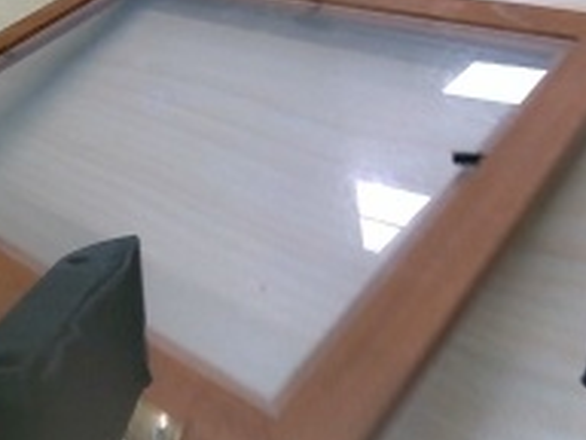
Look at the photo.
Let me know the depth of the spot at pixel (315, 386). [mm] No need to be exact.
143
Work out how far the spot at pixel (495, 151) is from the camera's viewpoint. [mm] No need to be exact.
198
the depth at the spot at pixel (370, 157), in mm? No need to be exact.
232
